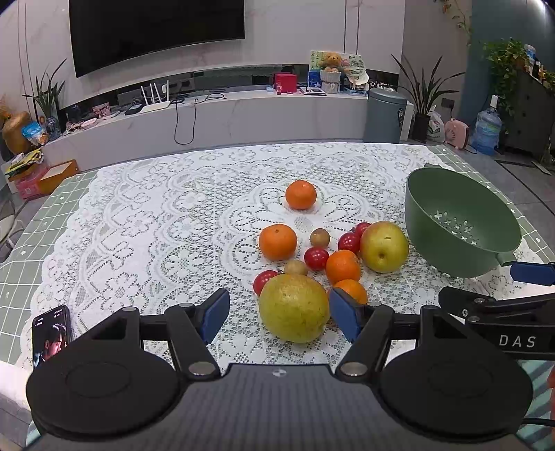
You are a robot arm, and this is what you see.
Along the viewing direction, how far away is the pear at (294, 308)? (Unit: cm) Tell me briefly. The depth of the pear at (294, 308) is 21.4 cm.
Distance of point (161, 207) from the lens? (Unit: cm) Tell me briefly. The image puts point (161, 207) at a depth of 41.7 cm.
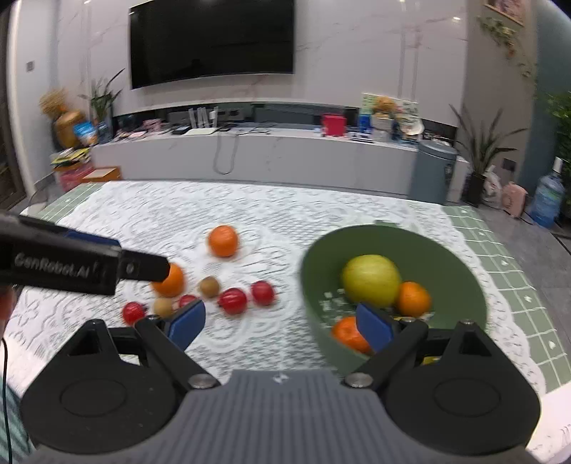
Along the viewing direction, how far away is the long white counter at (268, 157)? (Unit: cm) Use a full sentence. The depth of the long white counter at (268, 157) is 159.7 cm.
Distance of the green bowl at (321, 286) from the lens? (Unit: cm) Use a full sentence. The image puts the green bowl at (321, 286) at a depth of 30.0 cm.
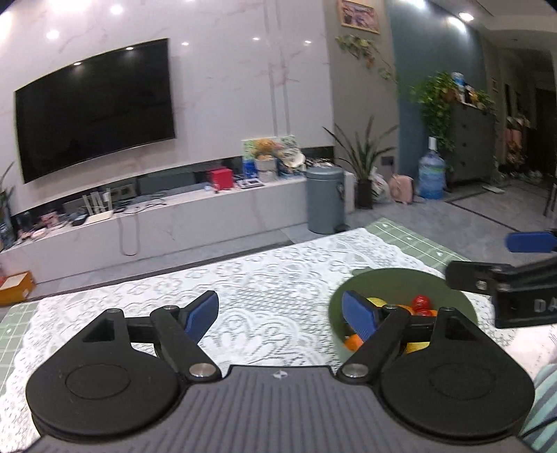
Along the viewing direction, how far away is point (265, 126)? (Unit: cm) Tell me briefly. The depth of point (265, 126) is 175.7 cm.
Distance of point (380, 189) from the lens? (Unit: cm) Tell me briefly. The image puts point (380, 189) at a depth of 201.4 cm.
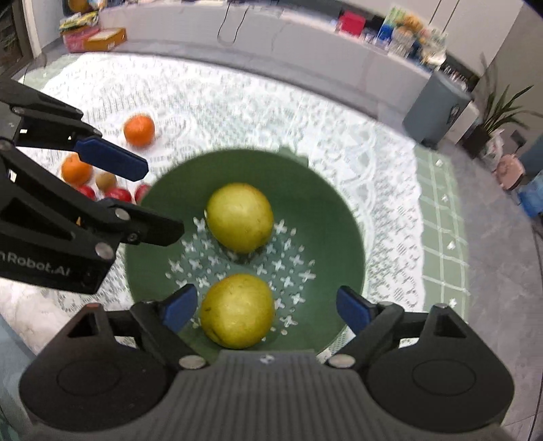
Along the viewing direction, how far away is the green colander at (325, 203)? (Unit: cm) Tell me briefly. The depth of the green colander at (325, 203) is 23.9 cm.
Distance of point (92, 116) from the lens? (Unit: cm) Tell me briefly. The image puts point (92, 116) at a depth of 34.3 cm.
